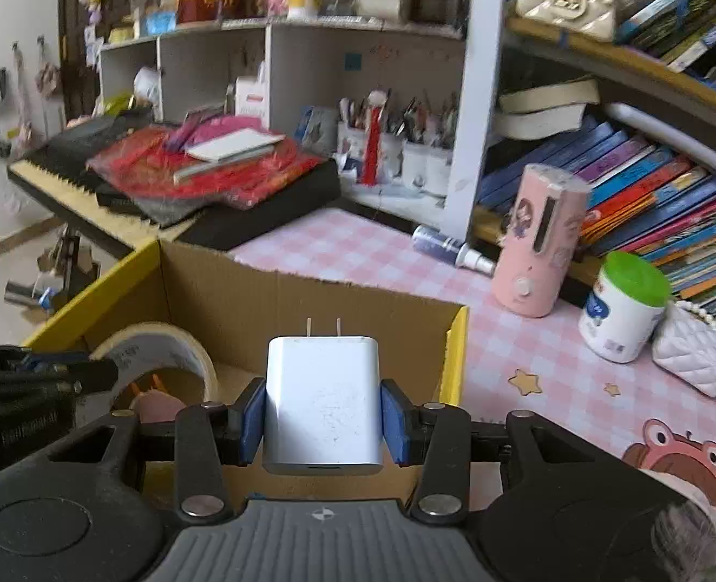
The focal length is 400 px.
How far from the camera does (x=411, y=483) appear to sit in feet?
0.879

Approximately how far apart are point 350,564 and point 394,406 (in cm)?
6.5

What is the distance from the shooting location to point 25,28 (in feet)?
4.182

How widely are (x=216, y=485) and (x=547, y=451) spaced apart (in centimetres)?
7.0

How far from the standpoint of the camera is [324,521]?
5.3 centimetres

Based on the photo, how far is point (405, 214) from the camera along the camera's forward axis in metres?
0.656

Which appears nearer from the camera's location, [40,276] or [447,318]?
[447,318]

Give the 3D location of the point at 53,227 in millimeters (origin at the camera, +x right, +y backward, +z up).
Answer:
(-1884, -1978, 404)

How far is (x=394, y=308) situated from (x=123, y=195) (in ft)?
1.577

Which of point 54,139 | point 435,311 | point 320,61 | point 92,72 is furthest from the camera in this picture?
point 92,72

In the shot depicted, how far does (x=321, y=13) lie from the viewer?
60.0 cm

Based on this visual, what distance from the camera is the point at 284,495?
249 mm

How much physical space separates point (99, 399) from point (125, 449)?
0.153m

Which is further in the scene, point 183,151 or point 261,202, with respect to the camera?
point 183,151

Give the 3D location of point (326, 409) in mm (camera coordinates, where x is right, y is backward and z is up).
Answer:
(-9, -118, -35)

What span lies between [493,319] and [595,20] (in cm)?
37.7

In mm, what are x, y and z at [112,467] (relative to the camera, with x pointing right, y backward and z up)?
(-44, -59, -33)

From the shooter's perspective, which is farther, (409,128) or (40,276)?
(40,276)

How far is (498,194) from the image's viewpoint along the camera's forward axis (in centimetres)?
57.3

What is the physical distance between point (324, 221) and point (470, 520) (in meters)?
0.569

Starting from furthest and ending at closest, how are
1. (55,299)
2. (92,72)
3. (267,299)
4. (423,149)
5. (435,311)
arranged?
1. (92,72)
2. (55,299)
3. (423,149)
4. (267,299)
5. (435,311)

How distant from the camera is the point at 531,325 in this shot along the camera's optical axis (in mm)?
440

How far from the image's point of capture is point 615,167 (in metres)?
0.454
